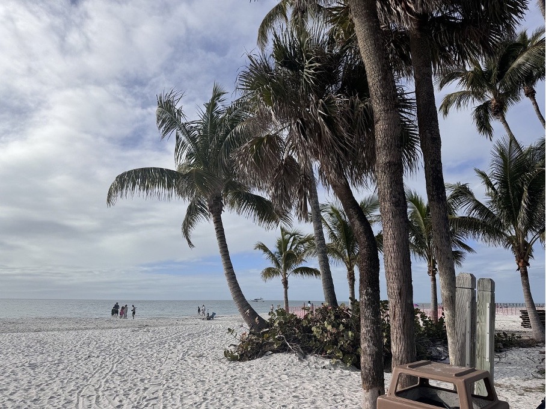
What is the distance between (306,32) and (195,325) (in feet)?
71.3

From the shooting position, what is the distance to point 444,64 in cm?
750

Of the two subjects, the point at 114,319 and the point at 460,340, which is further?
the point at 114,319

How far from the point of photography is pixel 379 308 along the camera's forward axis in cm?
591

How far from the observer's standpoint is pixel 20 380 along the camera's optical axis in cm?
859

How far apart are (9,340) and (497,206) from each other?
62.8 ft

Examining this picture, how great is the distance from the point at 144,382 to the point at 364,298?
216 inches

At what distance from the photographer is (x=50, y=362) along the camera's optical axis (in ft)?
35.1

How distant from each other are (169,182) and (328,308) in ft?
24.8

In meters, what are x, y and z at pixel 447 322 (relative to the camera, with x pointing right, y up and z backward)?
(2.49, -1.68, -5.48)

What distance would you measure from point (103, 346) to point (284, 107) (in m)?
11.7

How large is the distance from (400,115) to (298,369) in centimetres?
605

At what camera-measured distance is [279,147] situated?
24.2 feet

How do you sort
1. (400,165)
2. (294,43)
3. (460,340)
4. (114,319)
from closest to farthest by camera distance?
(460,340), (400,165), (294,43), (114,319)

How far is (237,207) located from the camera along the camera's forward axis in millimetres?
16234

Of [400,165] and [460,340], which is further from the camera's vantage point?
[400,165]

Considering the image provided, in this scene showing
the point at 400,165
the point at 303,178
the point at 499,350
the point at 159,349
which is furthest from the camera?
the point at 159,349

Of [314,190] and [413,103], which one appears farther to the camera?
[314,190]

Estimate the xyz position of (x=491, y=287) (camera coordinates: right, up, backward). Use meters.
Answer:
(2.54, -0.97, -4.48)

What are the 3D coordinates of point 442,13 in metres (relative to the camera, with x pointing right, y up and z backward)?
(2.99, 3.37, -6.79)

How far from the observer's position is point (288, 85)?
654 centimetres

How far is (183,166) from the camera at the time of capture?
15.7 meters

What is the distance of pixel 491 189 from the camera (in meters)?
14.0
